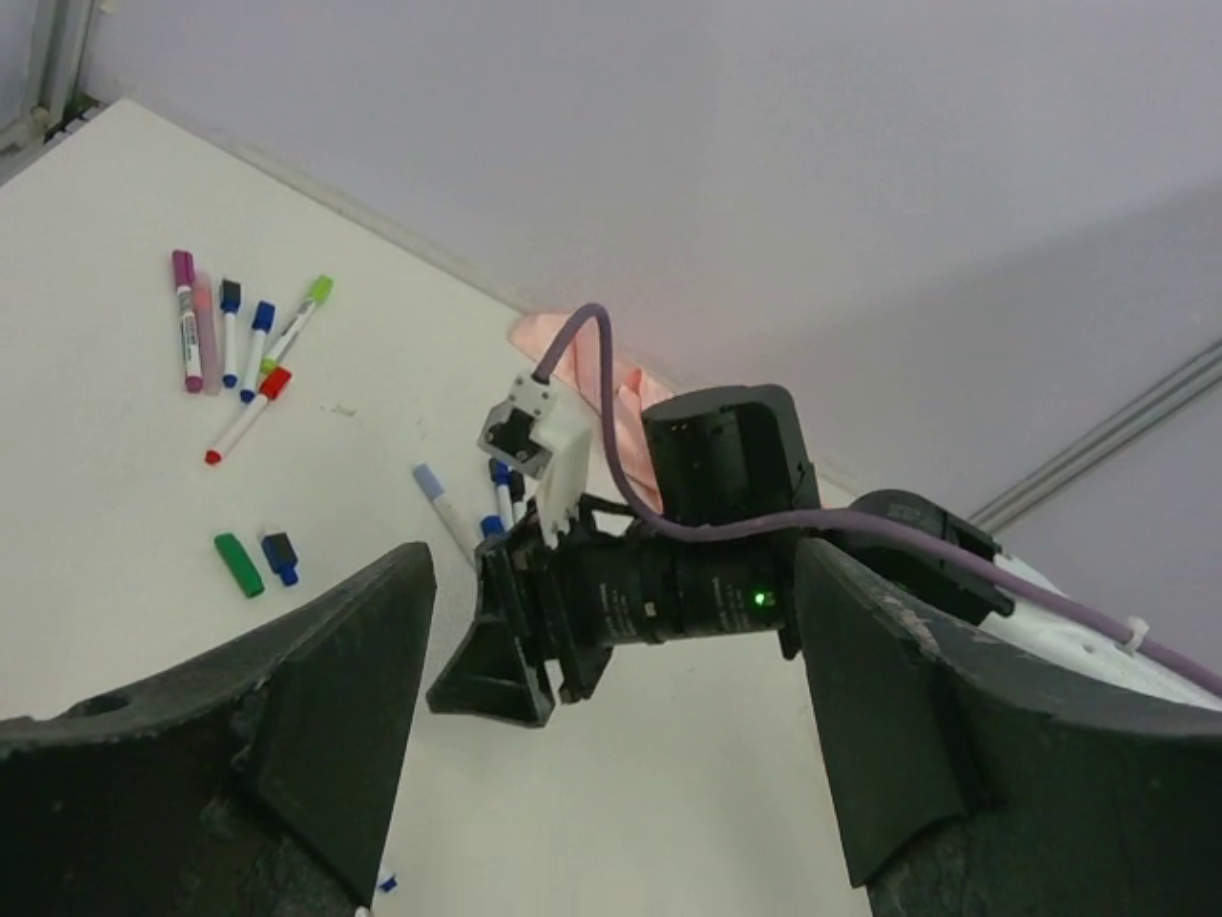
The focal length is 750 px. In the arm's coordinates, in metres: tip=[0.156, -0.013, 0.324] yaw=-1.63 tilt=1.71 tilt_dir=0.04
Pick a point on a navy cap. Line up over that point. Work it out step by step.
Navy cap: at (281, 556)
Spot straight below the gripper: below the image
Offset right in the image ≈ -0.037 m
Offset up in the image ≈ 0.207 m
Image right, in the arm's axes = (cos(yaw), sin(yaw)) = (cos(-1.63), sin(-1.63)) = (-0.059, -0.998)
Image up, in the arm's axes = (-sin(yaw), cos(yaw)) = (0.998, -0.059)
Move = offset right × image right + offset up × image up = -0.037 × (-0.059, -0.998) + 0.207 × (0.998, -0.059) = (0.209, 0.025) m
Target = tip + move = (0.156, -0.013) + (0.209, 0.025) = (0.365, 0.012) m
Distance to move = √(0.209² + 0.025²) = 0.210 m
Lined up already (within 0.02 m)? 0.210 ≥ 0.02, so no
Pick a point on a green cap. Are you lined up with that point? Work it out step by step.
Green cap: at (237, 564)
Spot straight below the gripper: below the image
Offset right in the image ≈ -0.057 m
Offset up in the image ≈ 0.192 m
Image right, in the arm's axes = (cos(yaw), sin(yaw)) = (cos(-1.63), sin(-1.63)) = (-0.059, -0.998)
Image up, in the arm's axes = (-sin(yaw), cos(yaw)) = (0.998, -0.059)
Move = offset right × image right + offset up × image up = -0.057 × (-0.059, -0.998) + 0.192 × (0.998, -0.059) = (0.195, 0.046) m
Target = tip + move = (0.156, -0.013) + (0.195, 0.046) = (0.351, 0.033) m
Distance to move = √(0.195² + 0.046²) = 0.200 m
Lined up (within 0.02 m)? 0.200 ≥ 0.02, so no
